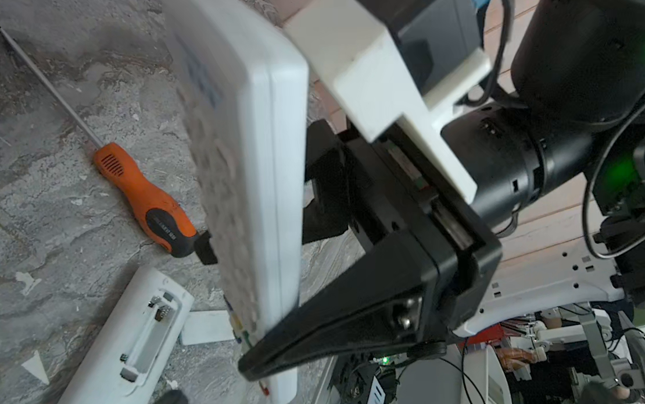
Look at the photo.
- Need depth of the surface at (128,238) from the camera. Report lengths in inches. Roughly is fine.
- 13 inches
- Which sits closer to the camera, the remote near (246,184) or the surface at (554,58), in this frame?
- the remote near (246,184)
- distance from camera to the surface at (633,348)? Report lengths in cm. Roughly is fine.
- 77 centimetres
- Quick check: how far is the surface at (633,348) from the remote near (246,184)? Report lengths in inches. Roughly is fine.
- 40 inches
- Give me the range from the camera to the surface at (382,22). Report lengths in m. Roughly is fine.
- 0.09 metres
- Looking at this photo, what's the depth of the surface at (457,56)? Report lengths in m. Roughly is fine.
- 0.11 metres
